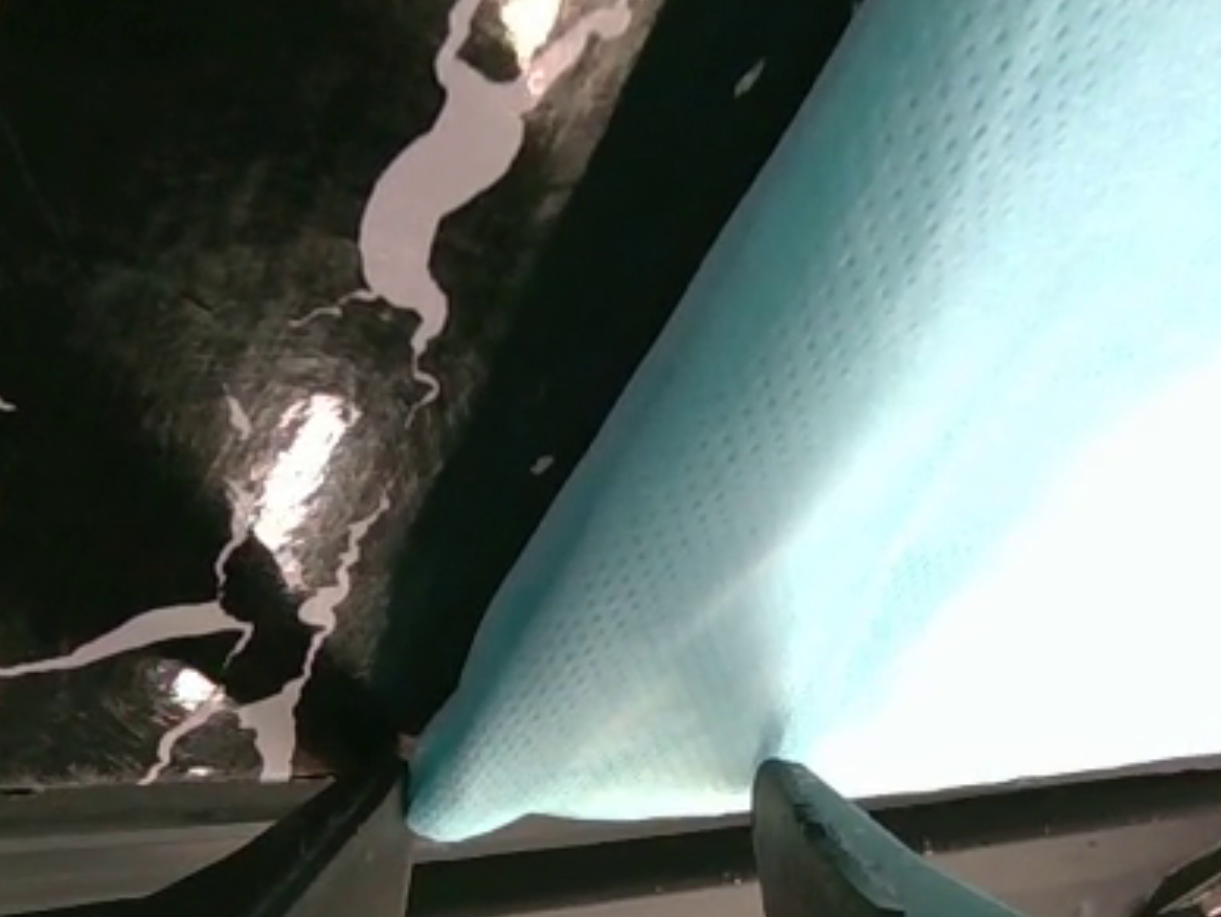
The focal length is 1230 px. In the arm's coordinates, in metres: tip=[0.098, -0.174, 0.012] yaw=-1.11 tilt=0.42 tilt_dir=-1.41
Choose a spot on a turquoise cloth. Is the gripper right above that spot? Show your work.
Turquoise cloth: at (1106, 406)
Going straight down, the gripper lands at: (569, 779)
Offset right in the picture ≈ 0.059 m
Offset up in the picture ≈ 0.043 m
Picture right, in the arm's axes = (cos(yaw), sin(yaw)) = (cos(-1.11), sin(-1.11)) = (0.445, -0.896)
Picture up, in the arm's axes = (-sin(yaw), cos(yaw)) = (0.896, 0.445)
Move = offset right * picture right + offset up * picture up = 0.059 * (0.445, -0.896) + 0.043 * (0.896, 0.445) = (0.065, -0.034) m
Goal = tip + move = (0.098, -0.174) + (0.065, -0.034) = (0.163, -0.208) m
Distance to move = sqrt(0.065^2 + (-0.034)^2) = 0.073 m
Lined up (within 0.02 m)? 0.073 >= 0.02, so no
